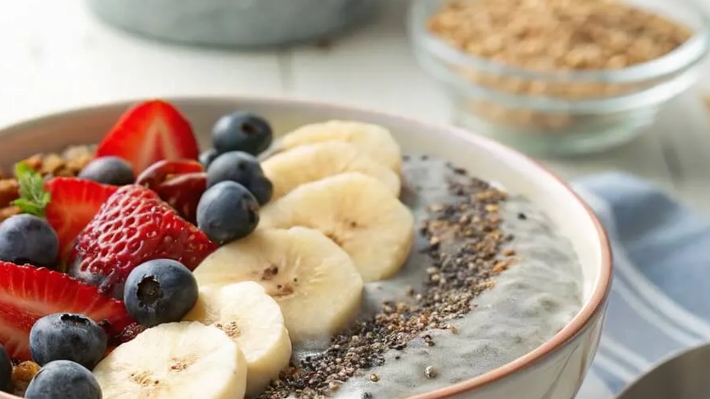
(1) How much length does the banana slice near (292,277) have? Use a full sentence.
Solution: At full length, the banana slice near (292,277) measures close to 3.3 cm.
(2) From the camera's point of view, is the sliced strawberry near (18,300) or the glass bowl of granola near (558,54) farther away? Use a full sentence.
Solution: As for the glass bowl of granola near (558,54) and the sliced strawberry near (18,300), the farther away is the glass bowl of granola.
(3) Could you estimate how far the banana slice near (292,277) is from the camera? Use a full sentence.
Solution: The estimated depth of the banana slice near (292,277) from the camera is 46.6 cm.
